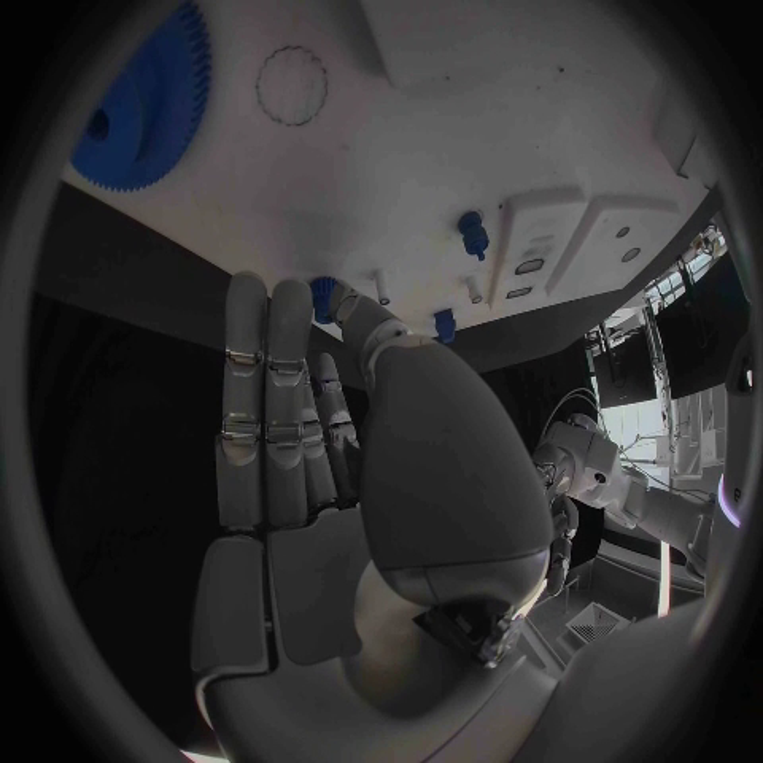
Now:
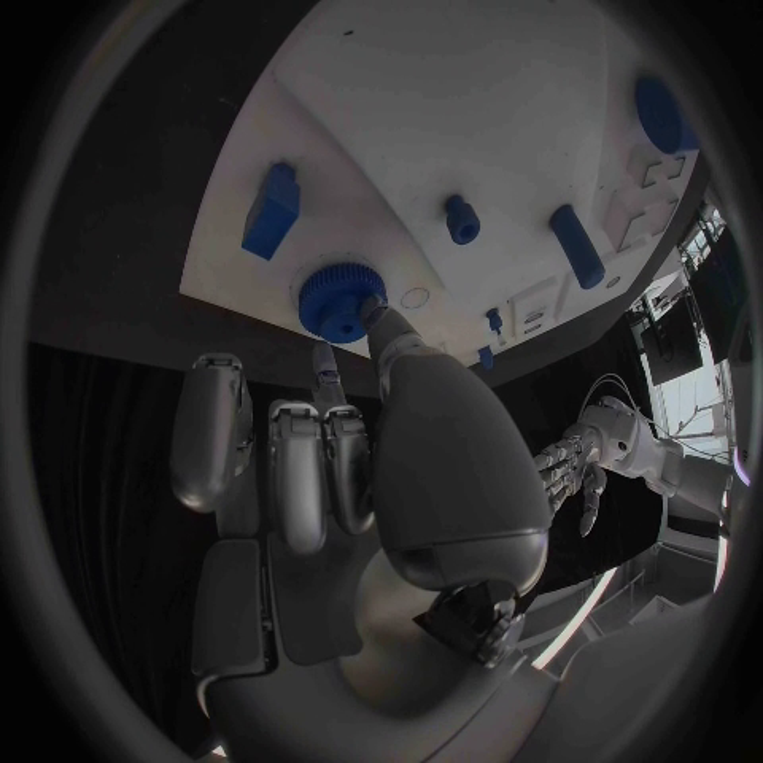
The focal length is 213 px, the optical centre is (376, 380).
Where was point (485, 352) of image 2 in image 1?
[444, 317]
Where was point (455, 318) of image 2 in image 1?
[399, 209]
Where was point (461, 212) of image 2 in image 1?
moved
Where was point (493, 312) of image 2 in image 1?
[473, 220]
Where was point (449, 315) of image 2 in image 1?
[385, 191]
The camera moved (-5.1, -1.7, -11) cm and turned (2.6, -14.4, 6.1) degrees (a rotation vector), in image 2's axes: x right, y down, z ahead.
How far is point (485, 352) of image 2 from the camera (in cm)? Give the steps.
In image 1: (444, 317)
Lens distortion: too large to triangulate
Depth ≈ 28.7 cm
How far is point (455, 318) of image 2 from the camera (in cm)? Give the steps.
In image 1: (399, 209)
Lens distortion: too large to triangulate
Depth ≈ 20.1 cm
